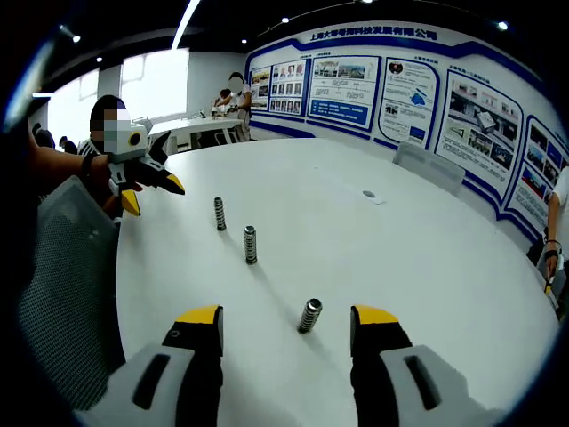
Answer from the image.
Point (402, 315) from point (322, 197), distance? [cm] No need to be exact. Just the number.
31
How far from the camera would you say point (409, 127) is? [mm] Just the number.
1555
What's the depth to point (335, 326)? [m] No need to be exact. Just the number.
0.18
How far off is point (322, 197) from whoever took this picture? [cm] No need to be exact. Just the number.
44
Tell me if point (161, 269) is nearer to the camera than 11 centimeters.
no
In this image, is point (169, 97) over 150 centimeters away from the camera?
yes
